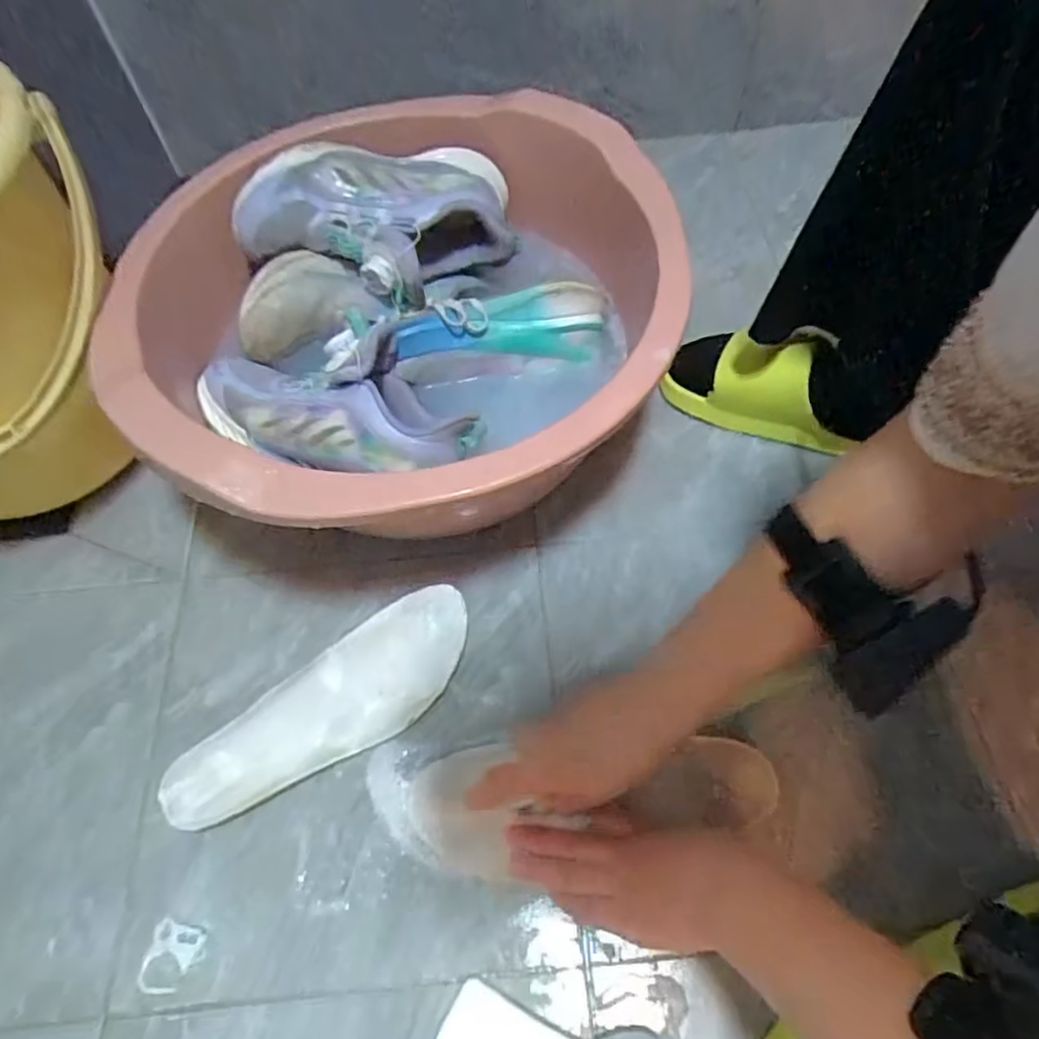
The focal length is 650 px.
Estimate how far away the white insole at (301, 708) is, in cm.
48.4
